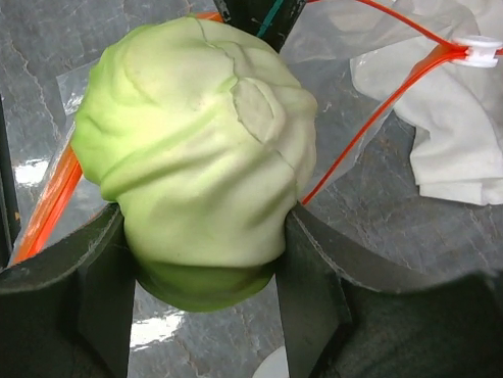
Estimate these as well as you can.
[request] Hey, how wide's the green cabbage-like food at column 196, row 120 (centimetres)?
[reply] Approximately 7.0 cm
